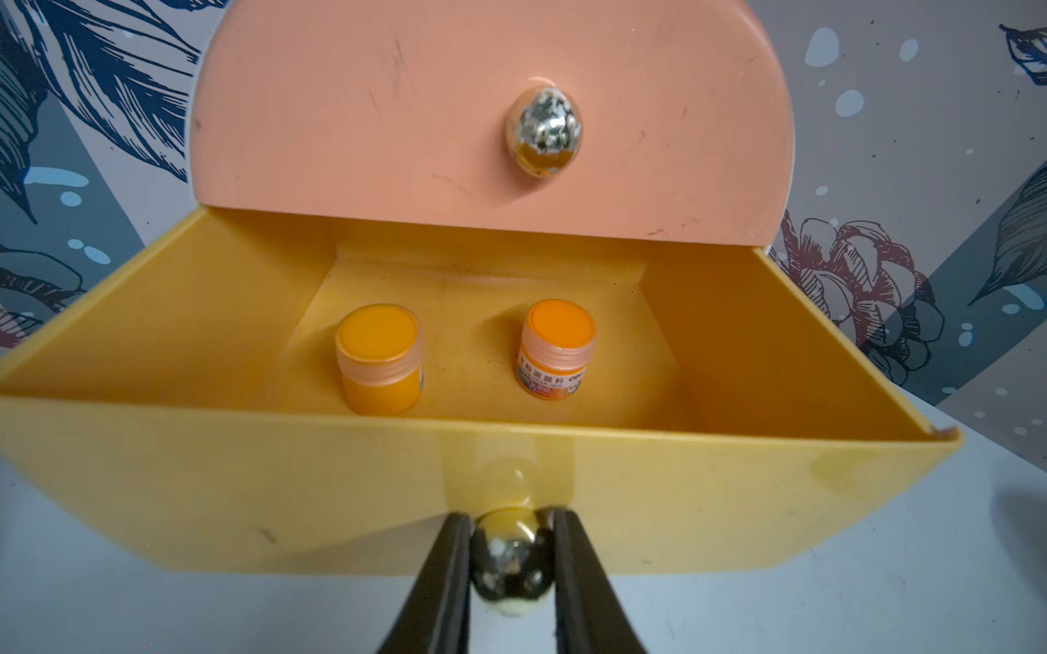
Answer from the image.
* **the round metal knob @ (543, 119) grip opening:** 2.2 cm
